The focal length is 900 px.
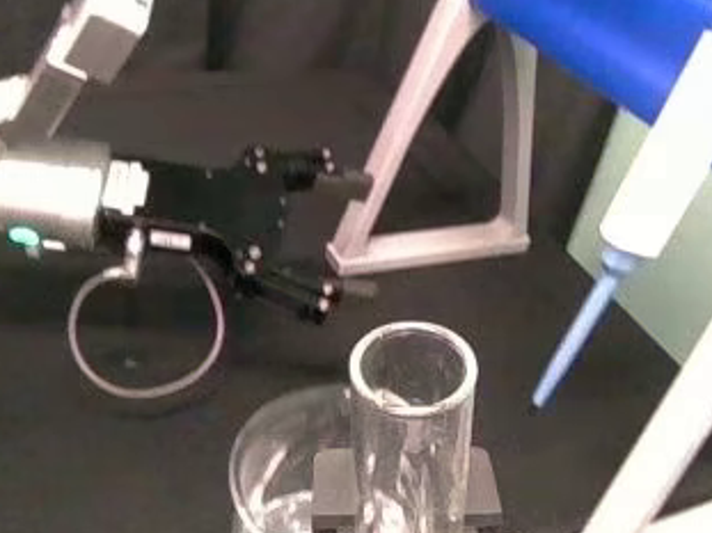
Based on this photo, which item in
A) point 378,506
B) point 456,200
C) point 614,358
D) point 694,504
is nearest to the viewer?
point 378,506

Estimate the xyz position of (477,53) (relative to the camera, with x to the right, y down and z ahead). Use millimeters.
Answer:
(138, -244, 1015)

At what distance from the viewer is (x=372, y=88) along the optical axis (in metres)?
0.938

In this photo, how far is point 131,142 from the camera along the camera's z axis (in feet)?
2.528

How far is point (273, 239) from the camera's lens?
478 mm

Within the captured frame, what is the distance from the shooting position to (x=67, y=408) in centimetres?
50.4

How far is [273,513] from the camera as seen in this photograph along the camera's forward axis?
1.233 feet

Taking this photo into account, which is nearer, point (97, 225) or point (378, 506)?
point (378, 506)

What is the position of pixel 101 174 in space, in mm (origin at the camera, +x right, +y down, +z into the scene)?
(-131, -48, 461)

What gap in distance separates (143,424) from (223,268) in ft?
0.320

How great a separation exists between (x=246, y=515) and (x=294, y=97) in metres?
0.629

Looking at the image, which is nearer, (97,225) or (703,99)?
(703,99)

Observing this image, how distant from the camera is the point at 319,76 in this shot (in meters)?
0.944

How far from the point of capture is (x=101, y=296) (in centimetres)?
58.4

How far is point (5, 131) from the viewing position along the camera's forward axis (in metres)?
0.418

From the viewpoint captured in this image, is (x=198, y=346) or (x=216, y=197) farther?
(x=198, y=346)

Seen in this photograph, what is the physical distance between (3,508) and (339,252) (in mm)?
288

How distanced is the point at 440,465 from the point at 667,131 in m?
0.278

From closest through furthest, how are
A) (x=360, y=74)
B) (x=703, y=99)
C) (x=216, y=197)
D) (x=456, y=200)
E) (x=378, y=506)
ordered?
(x=378, y=506) < (x=703, y=99) < (x=216, y=197) < (x=456, y=200) < (x=360, y=74)

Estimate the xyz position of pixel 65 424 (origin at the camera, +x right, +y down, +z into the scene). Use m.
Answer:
(-0.158, 0.085, 0.495)

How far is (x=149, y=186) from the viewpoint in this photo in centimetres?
47.5

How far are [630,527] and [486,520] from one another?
11.47 inches

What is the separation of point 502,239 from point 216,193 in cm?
29.4
